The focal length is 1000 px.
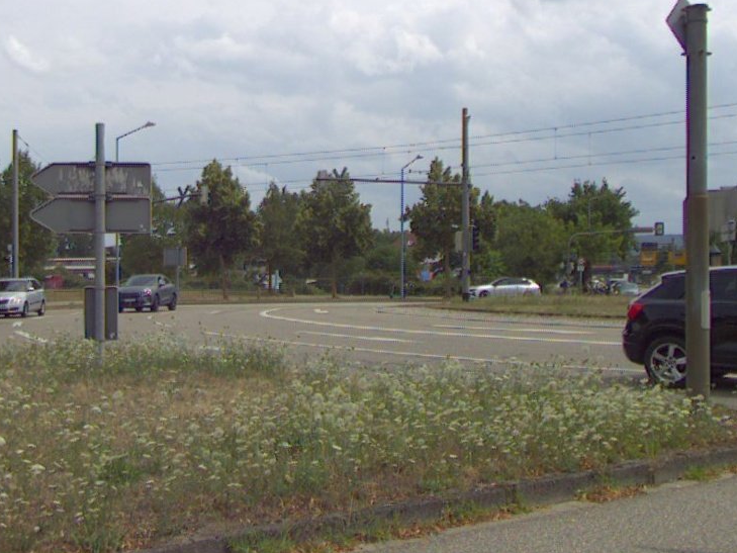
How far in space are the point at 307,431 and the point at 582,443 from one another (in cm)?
200

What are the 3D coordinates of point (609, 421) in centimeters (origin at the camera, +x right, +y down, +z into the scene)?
(174, 103, 794)

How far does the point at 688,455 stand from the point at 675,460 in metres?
0.25

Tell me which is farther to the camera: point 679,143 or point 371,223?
point 371,223

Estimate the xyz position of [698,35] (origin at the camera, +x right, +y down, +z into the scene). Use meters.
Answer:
(3.02, -2.18, 10.14)

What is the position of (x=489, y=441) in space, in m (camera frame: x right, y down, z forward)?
(0.82, 1.12, 7.41)

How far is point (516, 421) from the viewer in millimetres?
7558

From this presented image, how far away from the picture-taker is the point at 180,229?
66.7m

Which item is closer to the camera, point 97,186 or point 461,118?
point 97,186

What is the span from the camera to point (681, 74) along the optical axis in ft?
32.6

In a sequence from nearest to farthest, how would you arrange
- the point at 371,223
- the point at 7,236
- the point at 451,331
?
the point at 451,331 → the point at 7,236 → the point at 371,223

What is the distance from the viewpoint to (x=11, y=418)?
24.7 feet

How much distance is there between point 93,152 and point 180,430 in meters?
7.09

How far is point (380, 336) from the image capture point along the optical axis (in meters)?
20.5

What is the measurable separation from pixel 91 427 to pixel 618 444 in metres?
4.05

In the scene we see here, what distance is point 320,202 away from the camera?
73.4m

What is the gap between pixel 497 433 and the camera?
7.12 metres

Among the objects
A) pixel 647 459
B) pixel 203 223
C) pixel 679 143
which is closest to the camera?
pixel 647 459

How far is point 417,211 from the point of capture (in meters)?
78.2

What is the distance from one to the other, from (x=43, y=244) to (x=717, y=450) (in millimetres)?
60553

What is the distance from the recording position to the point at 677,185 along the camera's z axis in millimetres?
10036

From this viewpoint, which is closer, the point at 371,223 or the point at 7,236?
the point at 7,236

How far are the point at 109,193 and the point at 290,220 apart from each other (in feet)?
195
